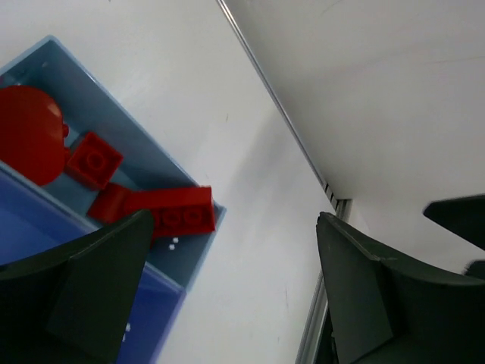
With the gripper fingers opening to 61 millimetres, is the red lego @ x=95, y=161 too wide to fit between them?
nope
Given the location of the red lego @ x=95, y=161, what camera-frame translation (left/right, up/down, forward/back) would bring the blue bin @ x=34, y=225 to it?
right: 31 millimetres, up: 45 millimetres, forward: 21 millimetres
